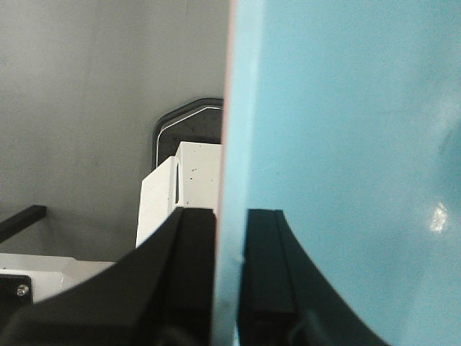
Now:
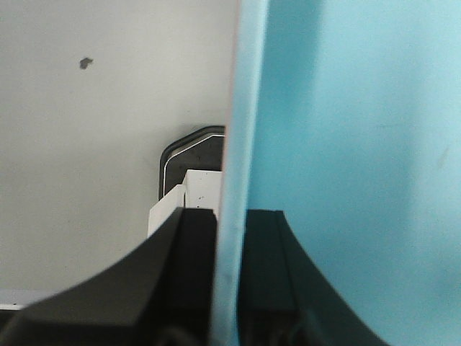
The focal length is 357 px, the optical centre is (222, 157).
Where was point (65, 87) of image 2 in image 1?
[51, 51]
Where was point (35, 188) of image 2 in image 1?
[21, 154]
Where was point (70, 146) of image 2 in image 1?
[57, 112]
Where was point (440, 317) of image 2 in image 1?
[427, 251]
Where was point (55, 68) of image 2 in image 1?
[41, 30]
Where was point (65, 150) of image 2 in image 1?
[51, 116]
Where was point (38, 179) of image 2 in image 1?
[24, 145]
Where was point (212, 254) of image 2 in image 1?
on the gripper
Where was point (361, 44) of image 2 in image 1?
out of view
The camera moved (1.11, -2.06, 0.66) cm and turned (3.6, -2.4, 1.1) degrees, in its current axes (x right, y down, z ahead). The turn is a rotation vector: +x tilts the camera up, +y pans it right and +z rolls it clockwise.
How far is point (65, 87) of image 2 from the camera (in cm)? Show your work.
Match in image 1: (51, 51)
Lens distortion: small
Without the rotation = (51, 51) rotated by (-3.6, 2.4, -1.1) degrees = (70, 80)
Parallax in y = 80 - 87 = -7 px, too small to triangulate
Depth by eye ≈ 97.8 cm
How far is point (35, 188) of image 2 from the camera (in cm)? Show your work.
Match in image 1: (21, 154)
Lens distortion: small
Without the rotation = (21, 154) rotated by (-3.6, 2.4, -1.1) degrees = (40, 180)
Parallax in y = 180 - 188 = -8 px, too small to triangulate
Depth by eye ≈ 104.1 cm
